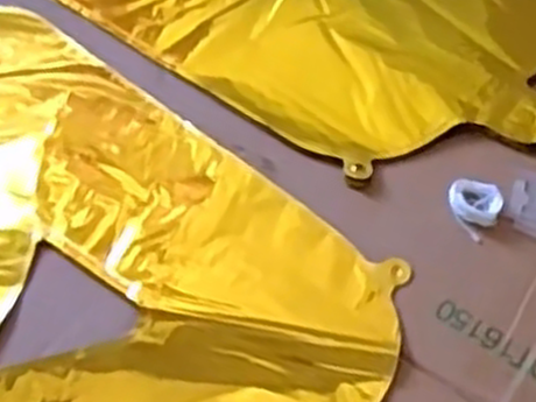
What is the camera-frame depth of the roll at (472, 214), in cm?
49.1
